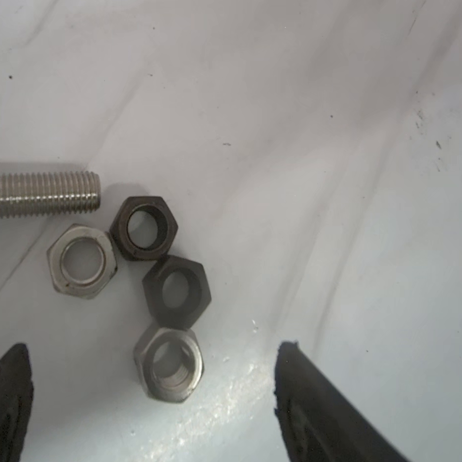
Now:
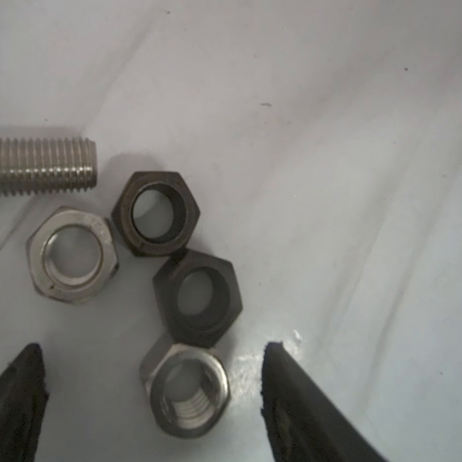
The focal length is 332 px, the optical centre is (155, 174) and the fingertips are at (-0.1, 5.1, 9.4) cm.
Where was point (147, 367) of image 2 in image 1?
[139, 348]
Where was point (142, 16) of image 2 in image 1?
[131, 77]
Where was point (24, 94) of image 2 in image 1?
[41, 138]
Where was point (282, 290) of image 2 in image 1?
[242, 287]
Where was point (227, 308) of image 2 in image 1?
[199, 299]
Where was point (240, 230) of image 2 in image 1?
[209, 240]
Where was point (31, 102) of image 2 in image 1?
[47, 144]
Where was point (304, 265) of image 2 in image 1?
[259, 268]
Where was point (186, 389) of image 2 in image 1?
[171, 366]
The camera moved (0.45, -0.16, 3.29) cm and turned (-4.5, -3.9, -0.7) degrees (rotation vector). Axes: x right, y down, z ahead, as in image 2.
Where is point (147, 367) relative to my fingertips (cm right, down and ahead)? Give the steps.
Match in image 1: (139, 348)
Lens distortion: small
Without the rotation = (139, 348) rotated by (4.5, 3.9, 0.7) degrees = (160, 316)
Shift in y = 316 - 367 = -51 px
Pixels from centre = 316 - 174 = 142 px
Depth = (focal length × move down - pixels from centre × move ahead) / shift = (332 × (-0.16) - 142 × 3.29) / (-51) = (-53.12 - 467.18) / (-51) = -520.3 / (-51) = 10.2 cm
Right of the camera ≈ -0.2 cm
Down from the camera ≈ 5.6 cm
Offset = (right, down, depth) - fingertips = (-0.2, 5.6, 10.2) - (-0.1, 5.1, 9.4) = (-0.1, 0.5, 0.8) cm
Between the fingers? maybe
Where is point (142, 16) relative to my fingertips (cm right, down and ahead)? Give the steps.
Match in image 1: (131, 77)
Lens distortion: small
Without the rotation = (131, 77) rotated by (4.5, 3.9, 0.7) degrees = (155, 48)
Shift in y = 48 - 16 = 32 px
Pixels from centre = 48 - 174 = -126 px
Depth = (focal length × move down - pixels from centre × move ahead) / shift = (332 × (-0.16) - (-126) × 3.29) / 32 = (-53.12 - (-414.54)) / 32 = 361.42 / 32 = 11.3 cm
Right of the camera ≈ -0.4 cm
Down from the camera ≈ -5.0 cm
Offset = (right, down, depth) - fingertips = (-0.4, -5.0, 11.3) - (-0.1, 5.1, 9.4) = (-0.3, -10.1, 1.9) cm
Between the fingers? no
